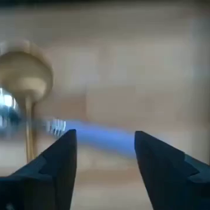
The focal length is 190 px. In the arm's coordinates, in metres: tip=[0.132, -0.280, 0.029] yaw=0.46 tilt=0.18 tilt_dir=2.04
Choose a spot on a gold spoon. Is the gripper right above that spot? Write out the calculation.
Gold spoon: at (23, 76)
Where the gripper would land: (106, 119)
Gap right in the picture ~ -0.060 m
Gap up in the picture ~ 0.034 m
Picture right, in the arm's axes = (cos(yaw), sin(yaw)) = (cos(0.46), sin(0.46)) = (0.896, 0.444)
Picture up, in the arm's axes = (-sin(yaw), cos(yaw)) = (-0.444, 0.896)
Move = gap right * picture right + gap up * picture up = -0.060 * (0.896, 0.444) + 0.034 * (-0.444, 0.896) = (-0.069, 0.004) m
New position = tip + move = (0.132, -0.280) + (-0.069, 0.004) = (0.063, -0.276) m
Length of the move = sqrt((-0.069)**2 + 0.004**2) = 0.069 m
Lined up (within 0.02 m)? 0.069 >= 0.02, so no
